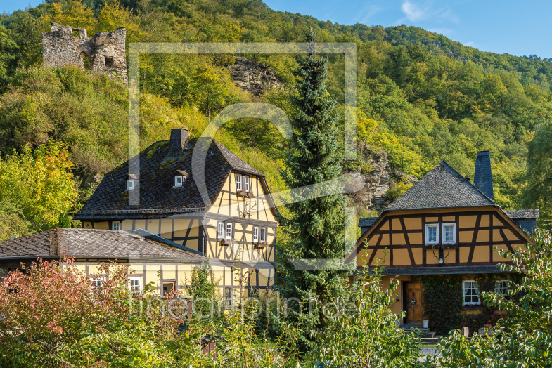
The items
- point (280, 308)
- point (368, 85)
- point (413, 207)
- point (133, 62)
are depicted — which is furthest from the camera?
point (368, 85)

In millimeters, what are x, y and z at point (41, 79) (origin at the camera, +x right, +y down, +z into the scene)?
(-16621, -7466, 36794)

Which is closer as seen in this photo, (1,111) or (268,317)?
(268,317)

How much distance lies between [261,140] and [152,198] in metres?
21.5

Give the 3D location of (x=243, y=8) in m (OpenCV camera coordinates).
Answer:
(-4.61, -24.63, 74.55)

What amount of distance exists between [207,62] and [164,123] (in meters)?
16.6

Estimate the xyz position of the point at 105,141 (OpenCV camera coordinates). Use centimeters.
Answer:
(-1108, -276, 3385)

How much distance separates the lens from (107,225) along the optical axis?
23421mm

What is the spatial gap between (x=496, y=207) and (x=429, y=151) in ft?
113

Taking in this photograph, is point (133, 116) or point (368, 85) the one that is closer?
point (133, 116)

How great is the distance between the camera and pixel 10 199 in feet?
82.6

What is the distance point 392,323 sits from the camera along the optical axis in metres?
5.75

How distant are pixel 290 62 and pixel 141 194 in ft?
136

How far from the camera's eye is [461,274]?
834 inches

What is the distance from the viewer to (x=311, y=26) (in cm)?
1686

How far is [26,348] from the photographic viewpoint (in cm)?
792

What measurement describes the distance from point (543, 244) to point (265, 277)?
69.2 feet

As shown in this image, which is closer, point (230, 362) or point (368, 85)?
point (230, 362)

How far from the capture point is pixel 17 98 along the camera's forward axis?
1344 inches

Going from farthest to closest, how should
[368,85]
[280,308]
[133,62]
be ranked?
[368,85], [133,62], [280,308]

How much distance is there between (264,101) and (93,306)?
46809 mm

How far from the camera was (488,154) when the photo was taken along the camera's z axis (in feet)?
83.5

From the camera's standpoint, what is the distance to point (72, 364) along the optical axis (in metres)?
7.60
